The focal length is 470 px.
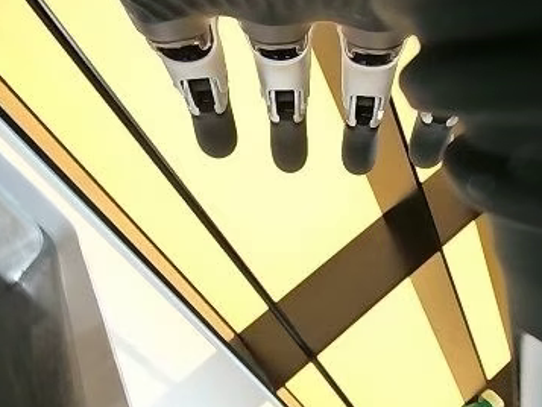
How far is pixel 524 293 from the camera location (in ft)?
0.225

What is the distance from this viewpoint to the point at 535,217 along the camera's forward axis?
0.198ft

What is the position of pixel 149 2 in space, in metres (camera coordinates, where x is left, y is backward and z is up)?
(0.023, -0.101, 0.039)

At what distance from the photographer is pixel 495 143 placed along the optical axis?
6.3 centimetres

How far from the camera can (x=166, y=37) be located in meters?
0.116

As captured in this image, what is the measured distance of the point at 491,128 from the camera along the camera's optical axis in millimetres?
63

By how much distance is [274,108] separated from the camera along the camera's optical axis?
0.176 meters

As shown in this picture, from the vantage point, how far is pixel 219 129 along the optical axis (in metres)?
0.173

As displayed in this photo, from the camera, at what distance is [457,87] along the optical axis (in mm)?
62

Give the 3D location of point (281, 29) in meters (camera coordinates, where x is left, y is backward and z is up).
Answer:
(-0.003, -0.118, 0.041)

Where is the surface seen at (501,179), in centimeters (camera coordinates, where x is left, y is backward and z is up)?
(-3.1, -6.3, 0.3)

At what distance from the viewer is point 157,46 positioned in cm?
12.6

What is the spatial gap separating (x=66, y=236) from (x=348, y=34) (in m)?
0.235
